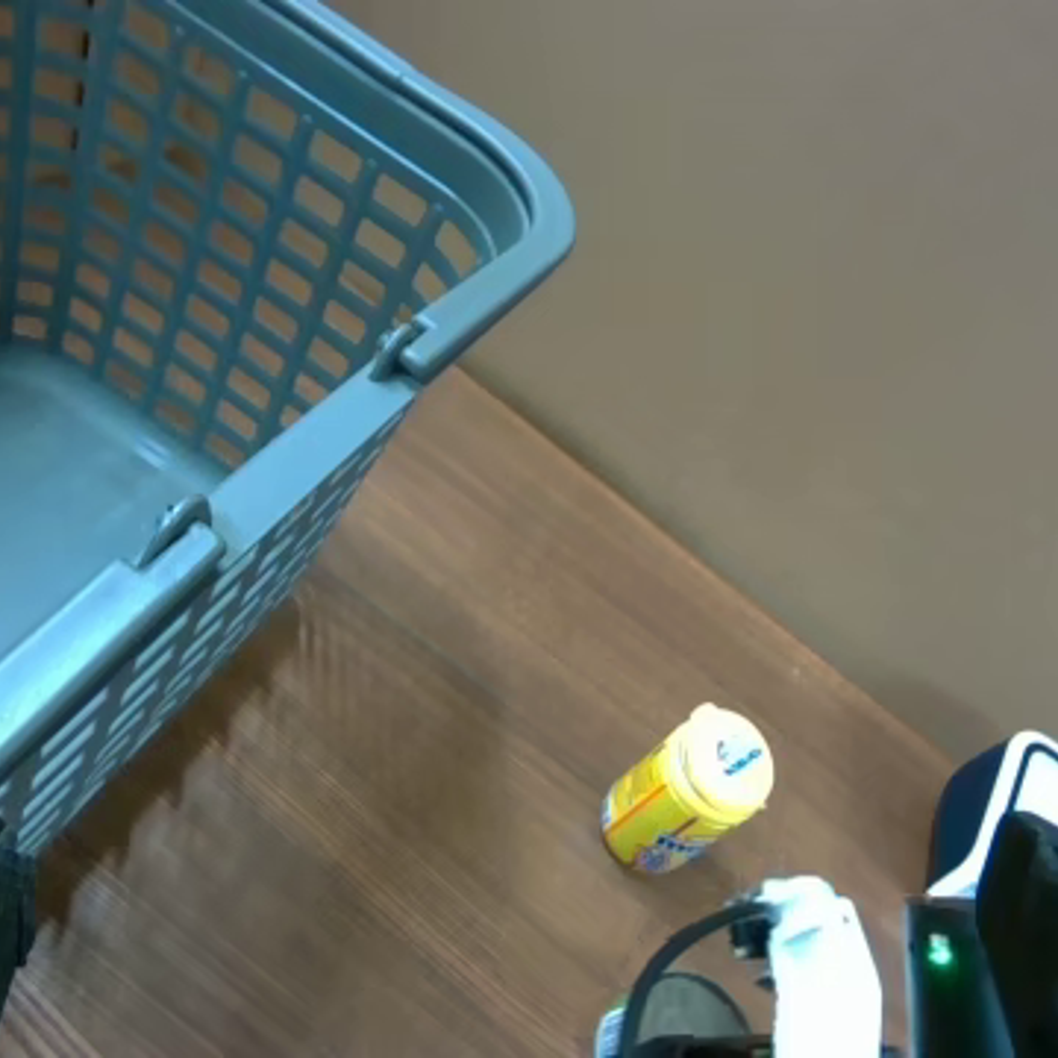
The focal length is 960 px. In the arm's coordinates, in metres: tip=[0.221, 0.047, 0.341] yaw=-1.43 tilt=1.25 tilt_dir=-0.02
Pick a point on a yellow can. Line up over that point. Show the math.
Yellow can: at (686, 794)
Going straight down, the gripper lands: below the image
Error right in the image ≈ 0.225 m
Error up in the image ≈ 0.189 m
Image right, in the arm's axes = (cos(yaw), sin(yaw)) = (cos(-1.43), sin(-1.43)) = (0.140, -0.990)
Image up, in the arm's axes = (-sin(yaw), cos(yaw)) = (0.990, 0.140)
Move = error right · image right + error up · image up = 0.225 · (0.140, -0.990) + 0.189 · (0.990, 0.140) = (0.219, -0.196) m
Goal = tip + move = (0.221, 0.047) + (0.219, -0.196) = (0.440, -0.149) m
Length of the move = √(0.219² + (-0.196)²) = 0.294 m
Already lined up (within 0.02 m)? 0.294 ≥ 0.02, so no
